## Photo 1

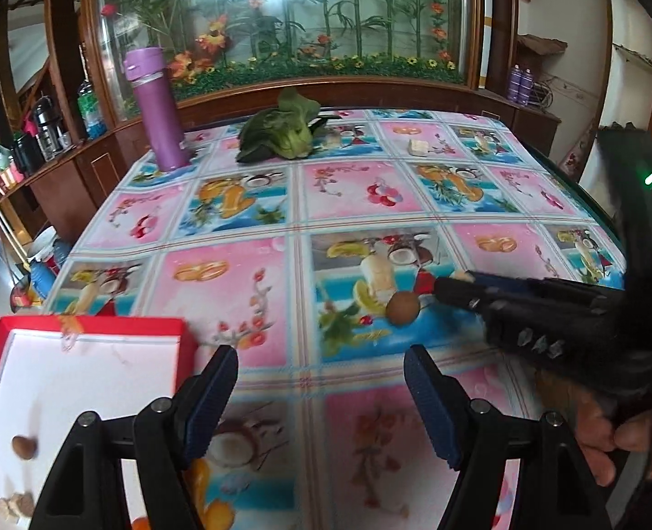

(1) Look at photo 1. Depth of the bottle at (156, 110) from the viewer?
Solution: It's 32.5cm away.
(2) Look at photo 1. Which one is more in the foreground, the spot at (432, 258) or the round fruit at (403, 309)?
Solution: The round fruit at (403, 309), by the look of it.
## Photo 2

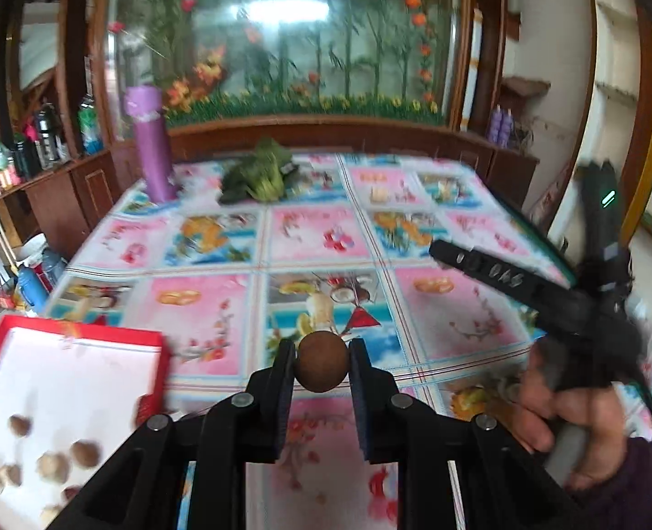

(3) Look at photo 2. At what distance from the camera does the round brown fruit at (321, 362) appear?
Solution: Close to 10.6cm.
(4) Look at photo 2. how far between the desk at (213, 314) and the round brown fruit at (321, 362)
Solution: They're about 19.1cm apart.
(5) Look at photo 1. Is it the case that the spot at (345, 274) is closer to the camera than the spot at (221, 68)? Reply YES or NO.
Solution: YES
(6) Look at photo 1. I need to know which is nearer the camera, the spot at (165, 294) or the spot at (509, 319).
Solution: It's the spot at (509, 319).
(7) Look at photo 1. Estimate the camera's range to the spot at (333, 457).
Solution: Depth: 13.0cm.
